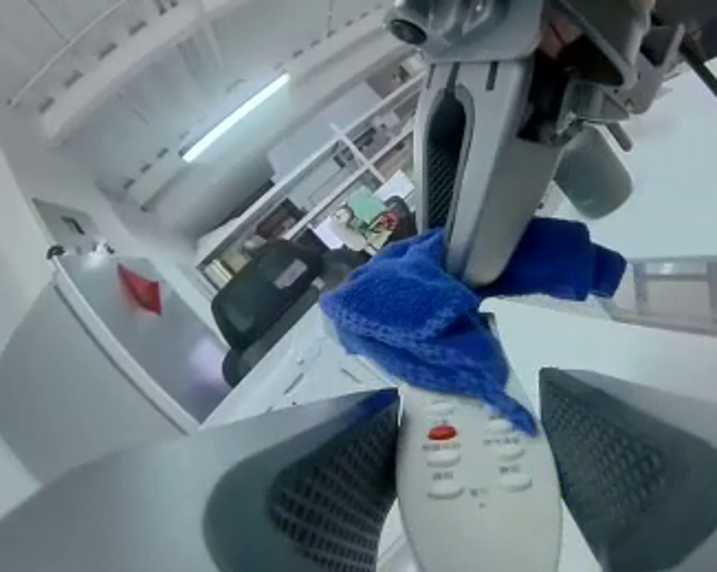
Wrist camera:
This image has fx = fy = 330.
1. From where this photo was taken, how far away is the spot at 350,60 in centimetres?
339.2
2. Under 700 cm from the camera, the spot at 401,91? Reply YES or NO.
YES
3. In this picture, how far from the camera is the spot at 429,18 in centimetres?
11.0
